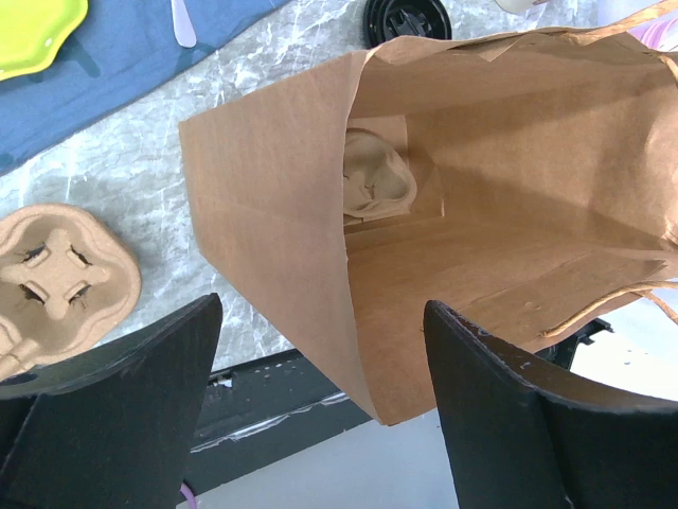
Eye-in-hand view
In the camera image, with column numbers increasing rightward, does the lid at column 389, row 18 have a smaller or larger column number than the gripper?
Larger
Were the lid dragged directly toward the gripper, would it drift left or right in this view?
Left
